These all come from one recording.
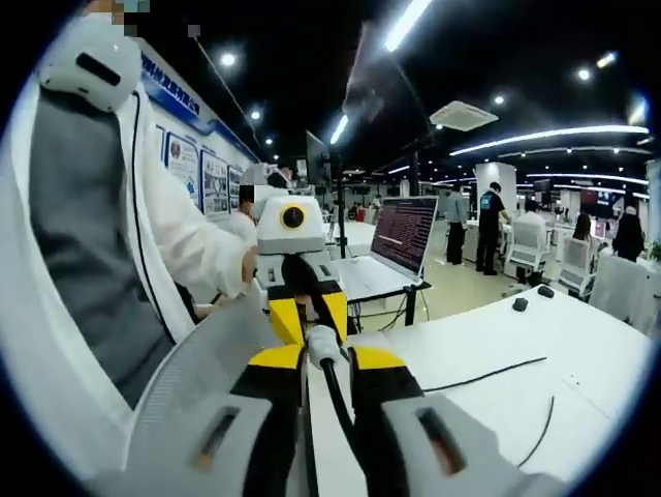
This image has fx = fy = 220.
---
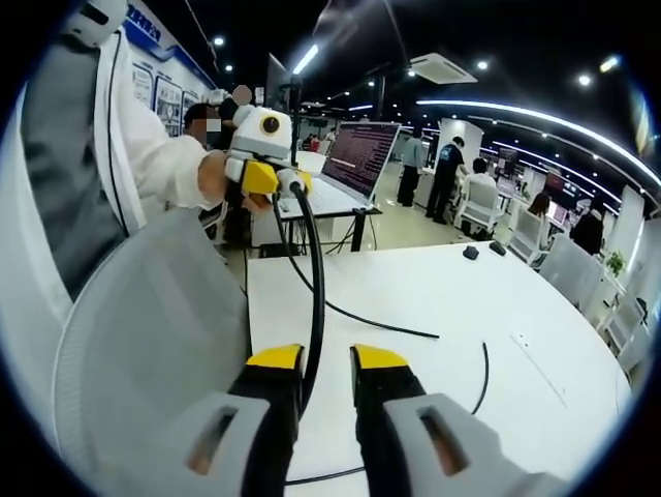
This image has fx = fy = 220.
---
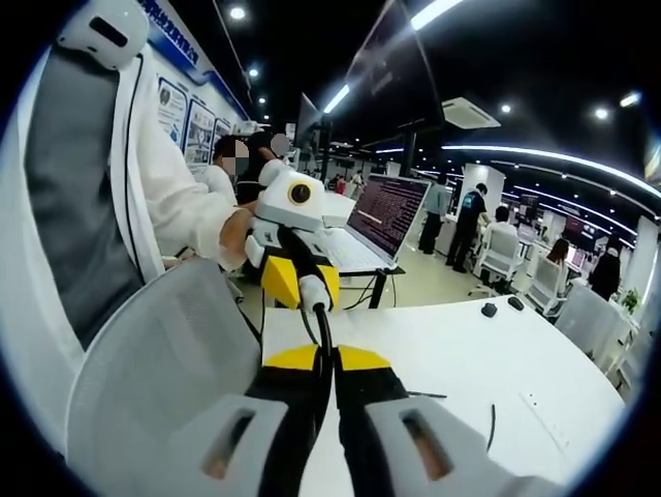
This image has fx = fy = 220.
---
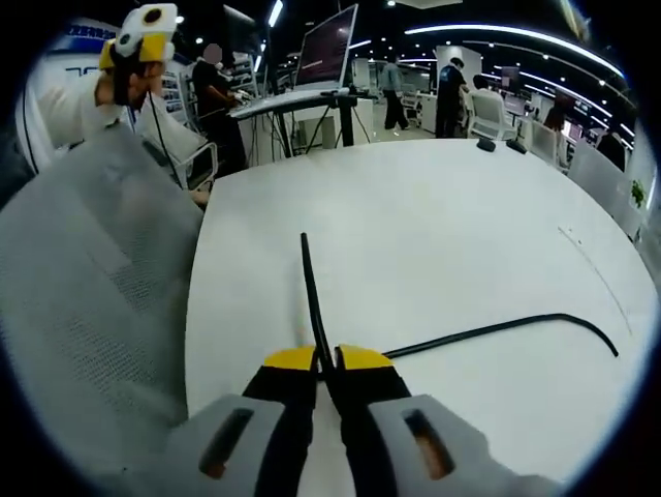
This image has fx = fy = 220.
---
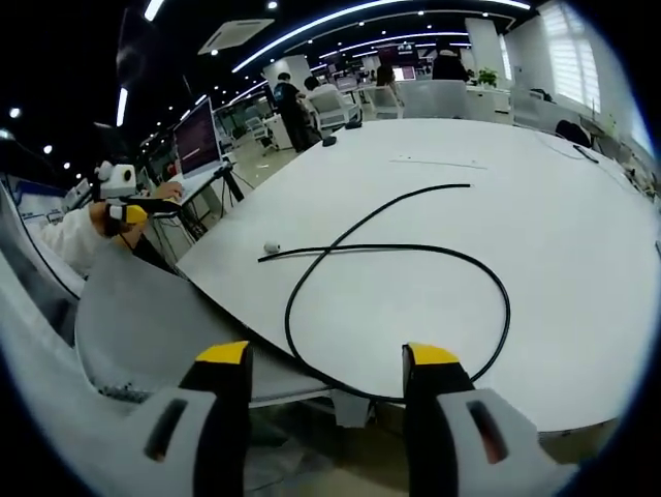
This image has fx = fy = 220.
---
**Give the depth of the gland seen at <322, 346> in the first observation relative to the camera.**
0.4 feet.

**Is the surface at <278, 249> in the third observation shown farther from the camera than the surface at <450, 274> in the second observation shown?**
No.

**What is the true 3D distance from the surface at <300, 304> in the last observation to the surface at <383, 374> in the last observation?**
0.5 feet.

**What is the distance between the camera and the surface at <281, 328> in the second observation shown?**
1.2 feet.

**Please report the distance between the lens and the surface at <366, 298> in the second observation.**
1.6 feet.

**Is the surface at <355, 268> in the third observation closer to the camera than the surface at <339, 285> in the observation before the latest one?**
No.

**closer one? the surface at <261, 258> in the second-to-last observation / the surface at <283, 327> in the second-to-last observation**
The surface at <283, 327> in the second-to-last observation.

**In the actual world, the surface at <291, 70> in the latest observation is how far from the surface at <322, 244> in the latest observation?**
21.3 feet.

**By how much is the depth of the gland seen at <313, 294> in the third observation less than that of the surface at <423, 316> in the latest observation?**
0.3 feet.

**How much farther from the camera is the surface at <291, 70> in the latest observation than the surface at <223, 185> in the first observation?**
6.1 feet.

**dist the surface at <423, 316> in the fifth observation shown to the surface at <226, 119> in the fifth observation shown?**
20.8 feet.

